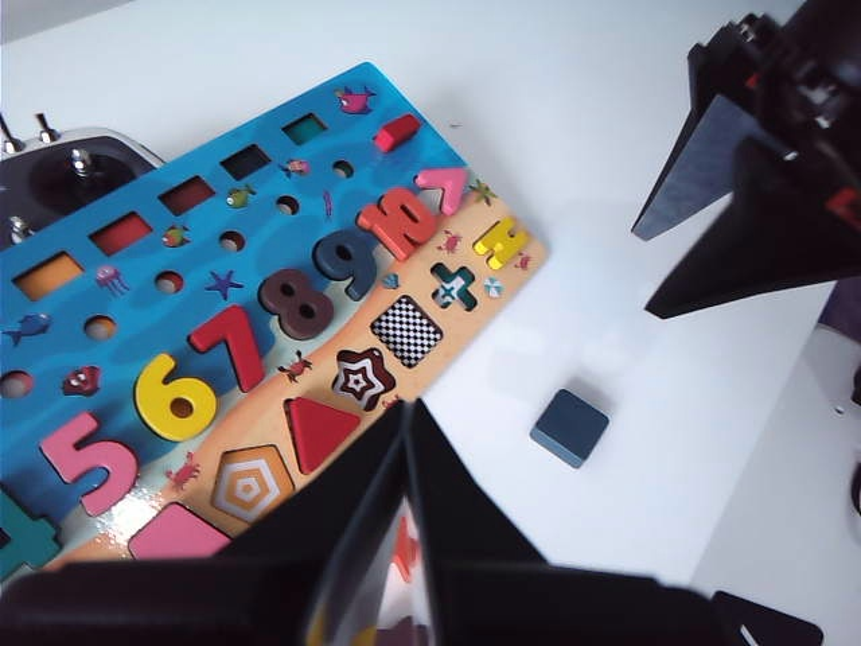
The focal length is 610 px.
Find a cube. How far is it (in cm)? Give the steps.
Location: (568, 425)
Opposite edges: (553, 453), (588, 401)
Size in the image = √((588 − 553)² + (453 − 401)²) = 63 px
True size ≈ 3.7 cm
Depth = focal length × true size / size in the image = 610 × 3.7 / 63 = 35.8 cm
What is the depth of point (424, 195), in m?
0.389
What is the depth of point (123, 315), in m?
0.295
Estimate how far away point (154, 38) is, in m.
0.501
